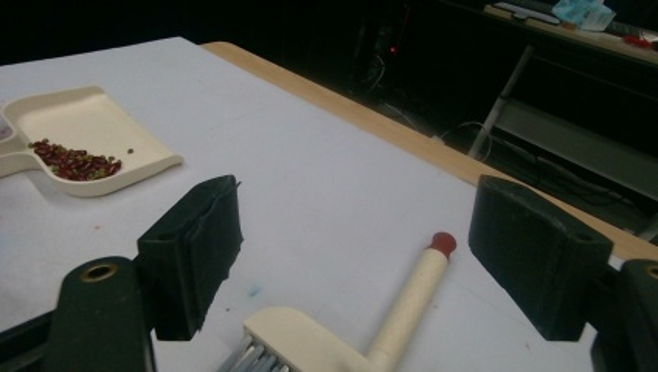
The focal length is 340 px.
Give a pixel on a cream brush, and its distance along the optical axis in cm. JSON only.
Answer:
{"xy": [412, 295], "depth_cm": 24.9}

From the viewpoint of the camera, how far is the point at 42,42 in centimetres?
95.3

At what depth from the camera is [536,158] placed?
5.754ft

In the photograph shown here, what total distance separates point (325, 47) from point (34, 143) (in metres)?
1.500

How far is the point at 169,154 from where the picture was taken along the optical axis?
1.146 ft

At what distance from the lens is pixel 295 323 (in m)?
0.212

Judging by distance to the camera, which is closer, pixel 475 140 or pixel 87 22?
pixel 87 22

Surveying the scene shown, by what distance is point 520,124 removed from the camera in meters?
1.535

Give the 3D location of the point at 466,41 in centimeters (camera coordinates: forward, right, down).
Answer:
(157.6, 64.7, -68.1)

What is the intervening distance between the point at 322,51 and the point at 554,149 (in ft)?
3.858

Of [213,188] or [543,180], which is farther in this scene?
[543,180]

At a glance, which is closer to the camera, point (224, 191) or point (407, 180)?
point (224, 191)

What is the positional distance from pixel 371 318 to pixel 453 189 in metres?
0.202

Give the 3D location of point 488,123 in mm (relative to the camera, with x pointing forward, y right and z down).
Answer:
(1528, 726, -285)

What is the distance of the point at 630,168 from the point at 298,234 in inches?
66.08

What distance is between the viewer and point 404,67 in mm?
1931

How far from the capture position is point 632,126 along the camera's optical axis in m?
1.320

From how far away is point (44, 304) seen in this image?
0.711 ft
